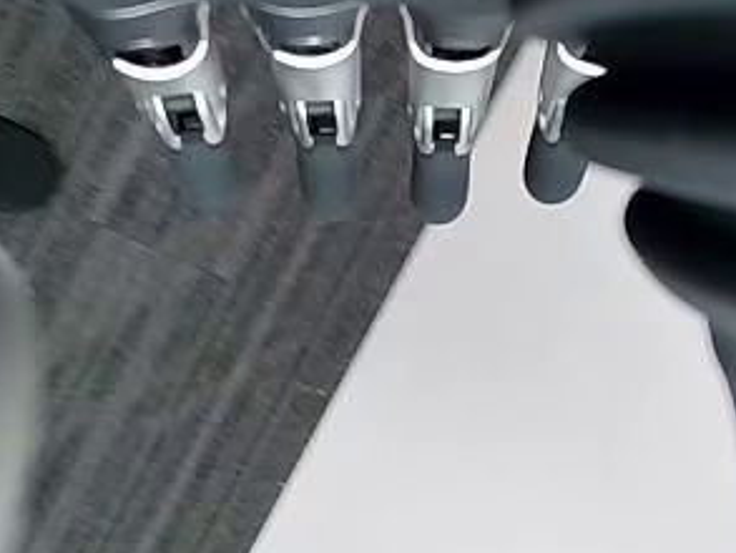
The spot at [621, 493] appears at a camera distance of 39.0cm.
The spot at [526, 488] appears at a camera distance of 44.9cm.
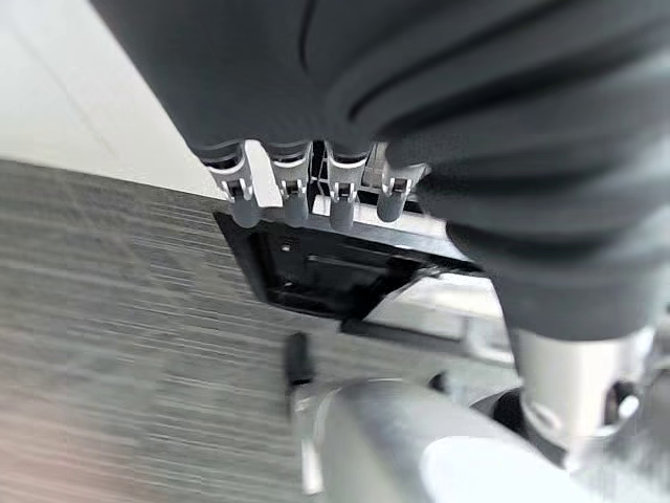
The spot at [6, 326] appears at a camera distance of 68.1cm.
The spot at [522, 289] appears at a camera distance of 10.4cm.
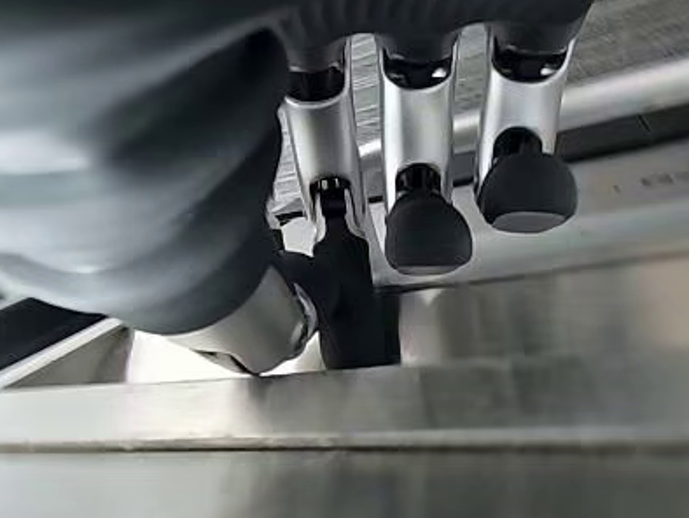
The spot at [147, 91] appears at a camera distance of 6.4cm.
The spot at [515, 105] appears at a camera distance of 13.6cm.
